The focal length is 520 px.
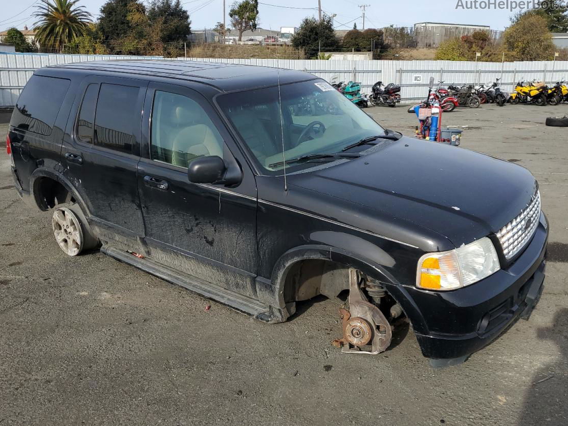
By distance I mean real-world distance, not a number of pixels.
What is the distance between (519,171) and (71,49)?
49.6 m

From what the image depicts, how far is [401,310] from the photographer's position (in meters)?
3.38

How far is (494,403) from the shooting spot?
2997 mm

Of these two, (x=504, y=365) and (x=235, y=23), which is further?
(x=235, y=23)

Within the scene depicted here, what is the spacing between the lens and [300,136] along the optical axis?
3.89 meters

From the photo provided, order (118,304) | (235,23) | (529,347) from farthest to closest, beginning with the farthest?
(235,23) > (118,304) > (529,347)

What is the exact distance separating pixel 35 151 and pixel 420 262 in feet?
13.3

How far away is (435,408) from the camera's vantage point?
2.98 metres

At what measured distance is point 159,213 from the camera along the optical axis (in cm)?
412

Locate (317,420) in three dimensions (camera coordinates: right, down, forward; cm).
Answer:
(19, 116, 292)

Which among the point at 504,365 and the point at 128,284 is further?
the point at 128,284

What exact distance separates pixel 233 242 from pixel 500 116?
18393mm

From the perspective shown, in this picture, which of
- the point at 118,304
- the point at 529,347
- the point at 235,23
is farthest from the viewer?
the point at 235,23

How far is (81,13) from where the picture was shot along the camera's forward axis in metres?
51.8

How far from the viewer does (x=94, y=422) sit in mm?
2945

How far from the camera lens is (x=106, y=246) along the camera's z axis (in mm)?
4938

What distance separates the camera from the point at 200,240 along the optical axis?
388 cm

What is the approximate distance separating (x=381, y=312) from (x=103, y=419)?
1.78m

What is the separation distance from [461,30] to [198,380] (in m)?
63.9

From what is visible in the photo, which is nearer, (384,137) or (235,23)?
(384,137)

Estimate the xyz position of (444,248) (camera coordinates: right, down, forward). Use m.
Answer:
(0.86, 0.19, 2.75)

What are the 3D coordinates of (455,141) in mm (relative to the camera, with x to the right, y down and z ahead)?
(2822, -1186, 8477)

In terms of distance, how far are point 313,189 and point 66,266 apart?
3081 millimetres
